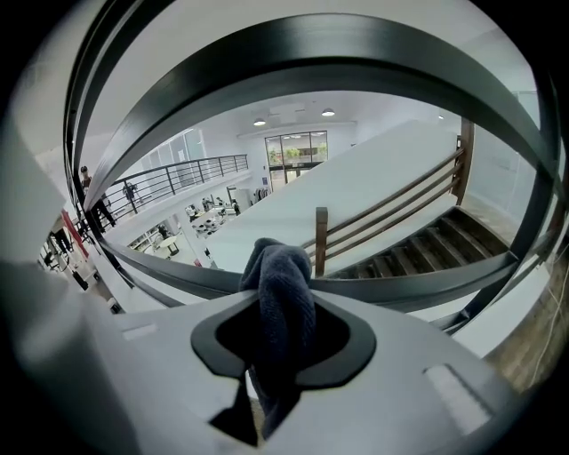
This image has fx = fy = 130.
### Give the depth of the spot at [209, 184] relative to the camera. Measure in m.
4.289 m.

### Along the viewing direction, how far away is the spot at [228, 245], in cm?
224.8 cm.

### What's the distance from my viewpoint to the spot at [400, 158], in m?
1.149 m.

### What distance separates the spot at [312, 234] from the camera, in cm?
180.9 cm.

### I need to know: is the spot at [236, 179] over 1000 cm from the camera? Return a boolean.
False

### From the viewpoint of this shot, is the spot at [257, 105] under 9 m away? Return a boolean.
True

